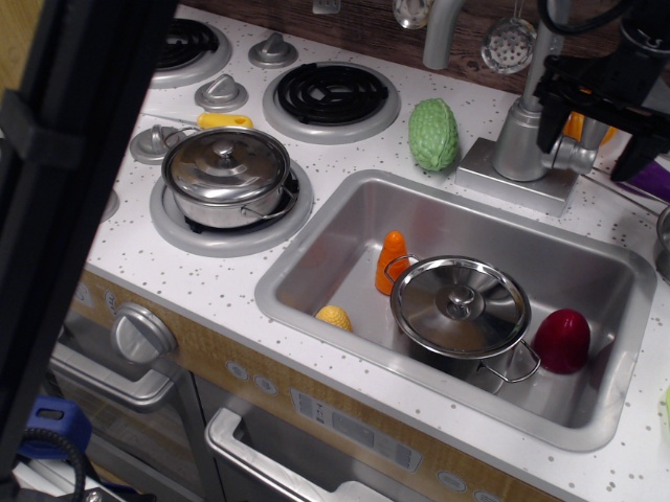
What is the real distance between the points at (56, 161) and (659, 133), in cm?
37.9
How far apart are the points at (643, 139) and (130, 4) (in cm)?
36.6
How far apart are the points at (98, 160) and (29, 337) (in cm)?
5.3
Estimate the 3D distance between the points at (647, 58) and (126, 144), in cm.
33.2
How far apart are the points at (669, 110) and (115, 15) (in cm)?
36.6
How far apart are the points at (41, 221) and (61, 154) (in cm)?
1.8
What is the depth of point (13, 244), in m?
0.150
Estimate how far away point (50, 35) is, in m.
0.141
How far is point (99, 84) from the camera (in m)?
0.143
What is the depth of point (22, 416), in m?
0.182
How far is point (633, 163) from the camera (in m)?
0.428
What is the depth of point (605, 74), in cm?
39.6
